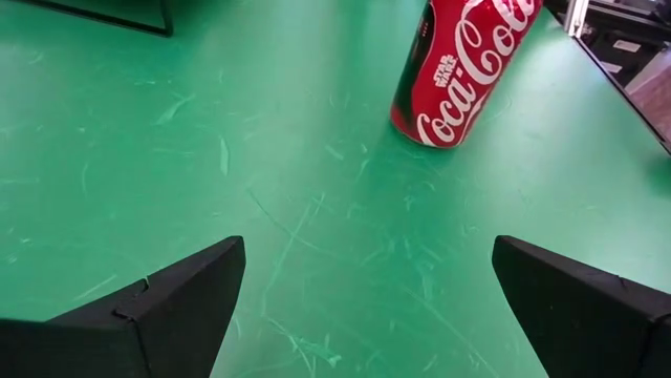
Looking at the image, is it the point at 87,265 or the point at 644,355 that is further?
the point at 87,265

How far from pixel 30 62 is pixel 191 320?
29.6 cm

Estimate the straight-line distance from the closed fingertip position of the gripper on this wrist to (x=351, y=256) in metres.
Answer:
0.084

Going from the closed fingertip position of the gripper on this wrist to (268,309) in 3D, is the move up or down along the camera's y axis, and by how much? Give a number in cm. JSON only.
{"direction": "down", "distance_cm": 3.7}

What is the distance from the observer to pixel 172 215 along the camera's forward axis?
0.615ft

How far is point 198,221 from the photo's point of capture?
0.619 feet

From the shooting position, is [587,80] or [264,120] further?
[587,80]

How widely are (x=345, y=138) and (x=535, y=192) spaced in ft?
0.503

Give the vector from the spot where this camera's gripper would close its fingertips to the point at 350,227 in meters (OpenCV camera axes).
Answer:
(-0.003, 0.002, 0.097)

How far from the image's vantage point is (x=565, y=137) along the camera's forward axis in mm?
325

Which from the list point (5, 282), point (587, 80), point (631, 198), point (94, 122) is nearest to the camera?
point (5, 282)

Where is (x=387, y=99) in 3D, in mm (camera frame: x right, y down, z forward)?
(45, -85, 313)

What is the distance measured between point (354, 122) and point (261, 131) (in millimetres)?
77

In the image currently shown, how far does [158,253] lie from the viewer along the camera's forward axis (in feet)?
0.560

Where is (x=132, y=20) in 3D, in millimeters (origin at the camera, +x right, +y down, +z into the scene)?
(-187, -155, 303)

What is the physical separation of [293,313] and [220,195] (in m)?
0.084

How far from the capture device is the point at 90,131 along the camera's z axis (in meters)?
0.218

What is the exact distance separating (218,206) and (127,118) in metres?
0.103

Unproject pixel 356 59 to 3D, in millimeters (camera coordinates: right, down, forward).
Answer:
(19, -138, 354)

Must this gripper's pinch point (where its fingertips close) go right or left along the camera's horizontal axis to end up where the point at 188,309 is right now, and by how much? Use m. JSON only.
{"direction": "left", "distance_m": 0.043}

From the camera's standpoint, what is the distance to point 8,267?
152 mm

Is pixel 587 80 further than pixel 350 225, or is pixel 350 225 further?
pixel 587 80

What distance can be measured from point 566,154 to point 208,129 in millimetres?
307

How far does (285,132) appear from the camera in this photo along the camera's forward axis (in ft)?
0.835

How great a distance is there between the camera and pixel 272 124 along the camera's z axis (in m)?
0.258

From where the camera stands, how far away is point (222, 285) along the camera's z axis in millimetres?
89

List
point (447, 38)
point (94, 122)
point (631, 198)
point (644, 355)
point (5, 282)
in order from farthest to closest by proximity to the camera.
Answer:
point (631, 198), point (94, 122), point (447, 38), point (5, 282), point (644, 355)
